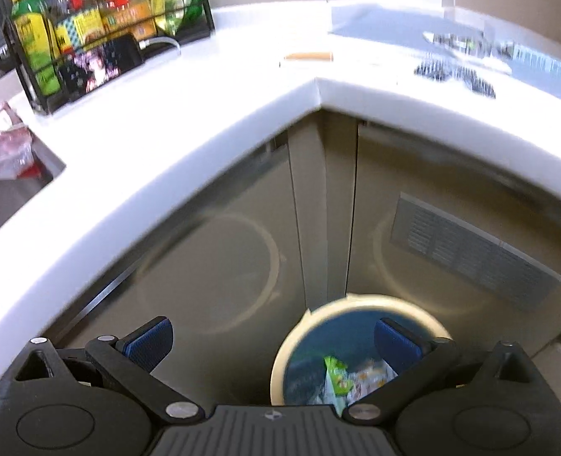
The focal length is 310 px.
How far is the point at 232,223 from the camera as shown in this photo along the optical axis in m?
0.310

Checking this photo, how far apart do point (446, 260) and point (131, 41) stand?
0.647 m

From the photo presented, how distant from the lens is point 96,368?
77mm

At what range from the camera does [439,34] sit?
0.402 meters

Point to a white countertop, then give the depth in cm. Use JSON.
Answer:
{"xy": [182, 163], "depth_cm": 22.2}

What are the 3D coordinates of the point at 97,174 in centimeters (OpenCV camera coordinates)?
(-15.0, -4.6, 22.5)

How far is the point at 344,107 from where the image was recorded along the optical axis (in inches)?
12.09

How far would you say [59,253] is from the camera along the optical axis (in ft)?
0.546

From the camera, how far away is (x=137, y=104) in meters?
0.335

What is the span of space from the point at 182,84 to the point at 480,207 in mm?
377

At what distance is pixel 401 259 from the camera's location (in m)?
0.427

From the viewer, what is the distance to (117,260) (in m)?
0.215

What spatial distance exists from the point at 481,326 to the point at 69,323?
50.5cm

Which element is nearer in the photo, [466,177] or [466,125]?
[466,125]

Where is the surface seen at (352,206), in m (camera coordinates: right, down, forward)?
(0.100, -0.031, 0.432)

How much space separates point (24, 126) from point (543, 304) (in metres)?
0.850

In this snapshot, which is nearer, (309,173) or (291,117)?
(291,117)

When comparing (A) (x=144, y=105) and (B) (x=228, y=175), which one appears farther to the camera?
(A) (x=144, y=105)

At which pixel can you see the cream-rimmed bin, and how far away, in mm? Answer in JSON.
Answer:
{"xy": [366, 301], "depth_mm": 477}
